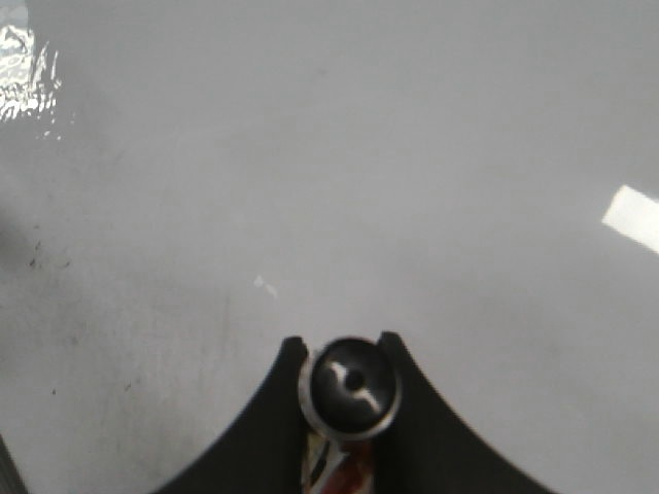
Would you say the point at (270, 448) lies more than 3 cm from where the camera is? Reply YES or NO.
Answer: YES.
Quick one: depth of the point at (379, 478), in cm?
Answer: Somewhere near 6.4 cm.
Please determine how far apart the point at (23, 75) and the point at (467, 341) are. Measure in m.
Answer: Roughly 0.344 m in a straight line.
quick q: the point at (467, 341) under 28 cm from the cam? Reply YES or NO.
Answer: YES.
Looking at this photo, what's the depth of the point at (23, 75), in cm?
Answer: About 35.1 cm from the camera.
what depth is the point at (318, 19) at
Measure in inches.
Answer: Around 10.8 in.
